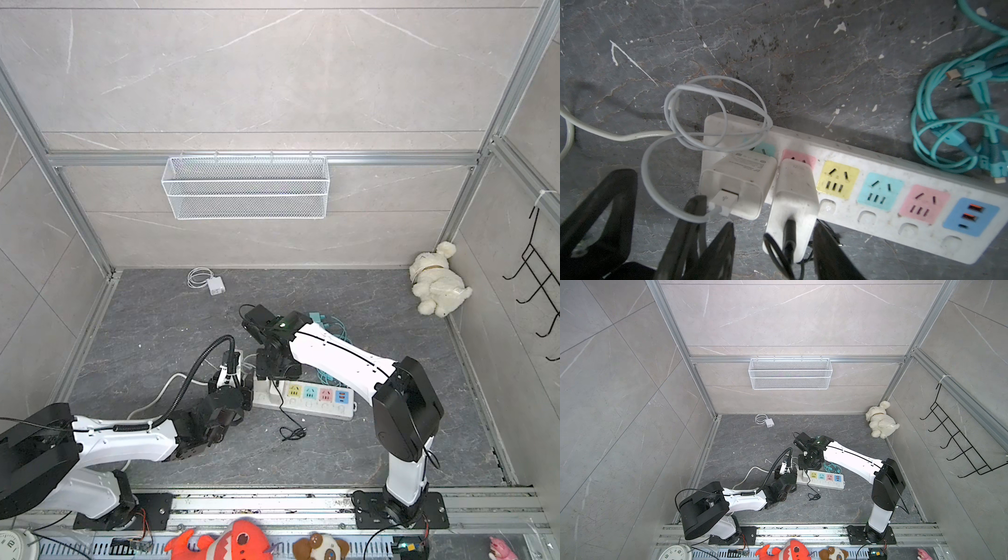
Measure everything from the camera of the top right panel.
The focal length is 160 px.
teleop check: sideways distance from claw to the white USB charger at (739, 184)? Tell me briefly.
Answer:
Roughly 2.2 cm left.
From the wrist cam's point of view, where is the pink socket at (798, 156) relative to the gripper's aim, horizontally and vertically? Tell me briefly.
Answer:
Shift it 2.6 cm right and 0.3 cm up.
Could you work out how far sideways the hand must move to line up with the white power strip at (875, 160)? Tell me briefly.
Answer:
Maybe 9.7 cm right.
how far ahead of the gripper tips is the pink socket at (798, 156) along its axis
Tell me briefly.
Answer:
Approx. 7.0 cm.
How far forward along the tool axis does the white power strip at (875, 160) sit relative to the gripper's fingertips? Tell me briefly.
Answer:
Around 6.1 cm to go.
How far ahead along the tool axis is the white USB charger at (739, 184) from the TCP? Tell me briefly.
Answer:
1.9 cm ahead.
